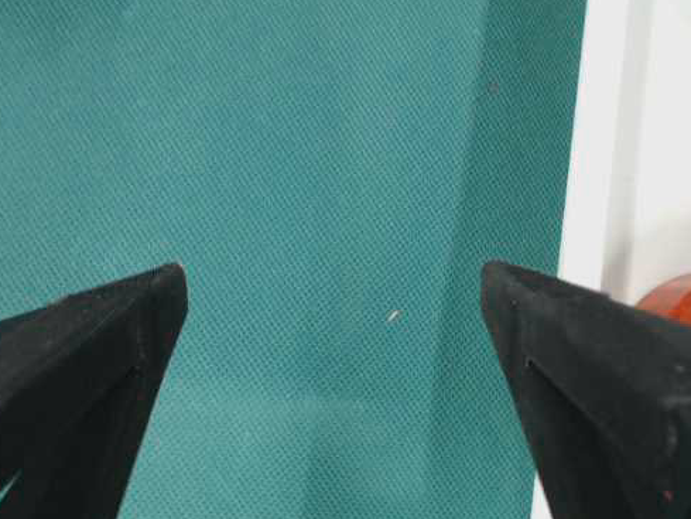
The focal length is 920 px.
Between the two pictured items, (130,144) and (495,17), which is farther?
(495,17)

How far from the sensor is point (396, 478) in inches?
9.52

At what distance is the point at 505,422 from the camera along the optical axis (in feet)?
0.823

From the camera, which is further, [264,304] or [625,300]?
[625,300]

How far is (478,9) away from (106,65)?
105 mm

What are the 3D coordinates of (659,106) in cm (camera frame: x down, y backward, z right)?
(-4.5, -27.0, 9.2)

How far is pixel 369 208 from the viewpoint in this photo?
24.7 centimetres

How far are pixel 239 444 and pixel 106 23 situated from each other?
113mm

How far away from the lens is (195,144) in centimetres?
23.7

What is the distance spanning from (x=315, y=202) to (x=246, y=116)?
0.029 meters

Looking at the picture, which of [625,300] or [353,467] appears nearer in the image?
[353,467]

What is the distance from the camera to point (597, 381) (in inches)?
4.10

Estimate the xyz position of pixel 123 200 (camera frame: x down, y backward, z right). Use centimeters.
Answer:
(-1.5, -23.1, -5.6)

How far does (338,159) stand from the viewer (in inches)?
9.69

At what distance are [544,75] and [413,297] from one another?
7.6 centimetres

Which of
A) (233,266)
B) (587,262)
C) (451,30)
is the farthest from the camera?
(451,30)

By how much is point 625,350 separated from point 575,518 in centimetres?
2.7

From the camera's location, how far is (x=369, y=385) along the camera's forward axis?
0.795ft

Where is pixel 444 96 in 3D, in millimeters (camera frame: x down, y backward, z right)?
(-45, -255, 27)

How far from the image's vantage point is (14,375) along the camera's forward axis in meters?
0.096

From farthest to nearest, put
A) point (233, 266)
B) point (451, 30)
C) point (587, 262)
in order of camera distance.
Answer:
1. point (451, 30)
2. point (233, 266)
3. point (587, 262)

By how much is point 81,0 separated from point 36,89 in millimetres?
26

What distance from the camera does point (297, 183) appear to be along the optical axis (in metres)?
0.242
